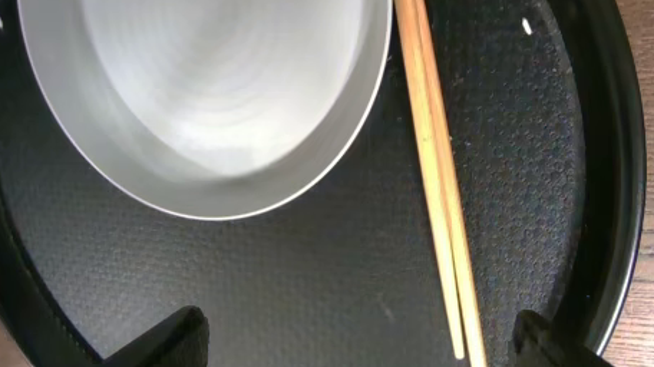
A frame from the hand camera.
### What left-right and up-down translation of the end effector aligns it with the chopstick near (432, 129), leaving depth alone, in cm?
Slide 2.9cm right and 0.7cm up.

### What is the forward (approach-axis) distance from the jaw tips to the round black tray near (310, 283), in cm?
Something like 11.0cm.

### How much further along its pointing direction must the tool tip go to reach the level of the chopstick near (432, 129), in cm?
It's 10.1cm.

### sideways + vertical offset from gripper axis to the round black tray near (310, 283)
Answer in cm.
Move 2.3cm left and 7.7cm down.

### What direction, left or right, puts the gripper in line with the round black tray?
Left, that's it.

